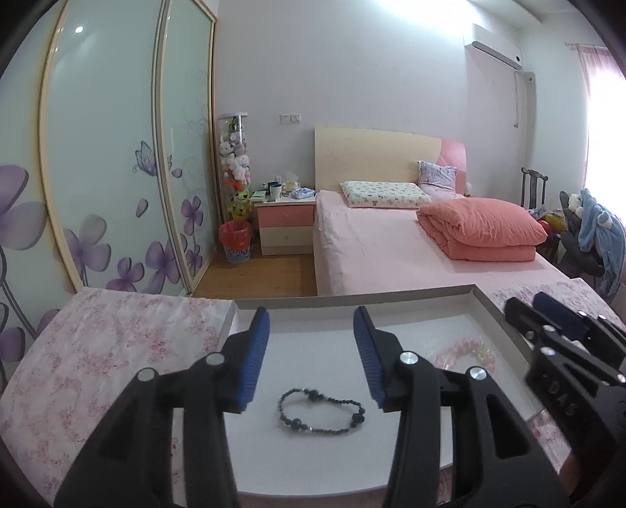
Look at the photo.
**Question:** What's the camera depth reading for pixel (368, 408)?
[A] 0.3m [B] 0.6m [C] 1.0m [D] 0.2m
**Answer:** [D]

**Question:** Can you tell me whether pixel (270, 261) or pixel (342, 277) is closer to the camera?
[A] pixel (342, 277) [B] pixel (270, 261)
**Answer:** [A]

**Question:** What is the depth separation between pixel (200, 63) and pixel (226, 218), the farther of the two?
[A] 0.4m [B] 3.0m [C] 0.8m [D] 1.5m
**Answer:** [C]

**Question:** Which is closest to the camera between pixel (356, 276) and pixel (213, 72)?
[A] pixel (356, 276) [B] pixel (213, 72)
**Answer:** [A]

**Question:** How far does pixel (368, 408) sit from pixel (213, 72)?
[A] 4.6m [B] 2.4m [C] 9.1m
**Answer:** [B]

